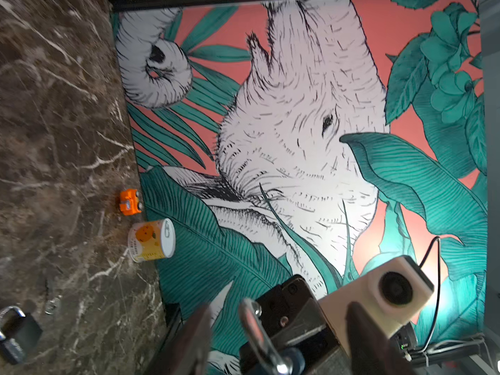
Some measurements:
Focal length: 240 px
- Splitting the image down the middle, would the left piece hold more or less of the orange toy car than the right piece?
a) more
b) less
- a
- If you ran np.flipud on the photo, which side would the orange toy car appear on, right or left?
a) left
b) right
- a
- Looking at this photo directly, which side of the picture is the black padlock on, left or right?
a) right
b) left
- b
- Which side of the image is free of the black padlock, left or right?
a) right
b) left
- a
